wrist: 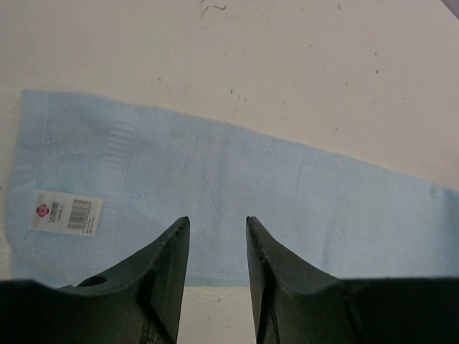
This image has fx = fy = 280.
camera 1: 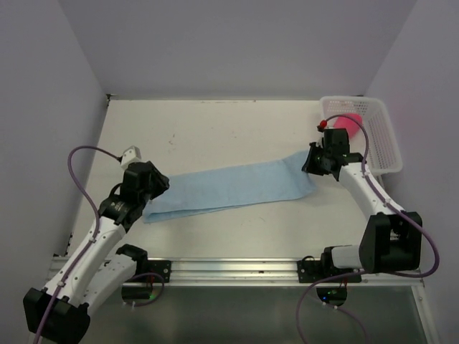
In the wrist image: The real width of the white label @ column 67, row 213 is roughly 3 centimeters.
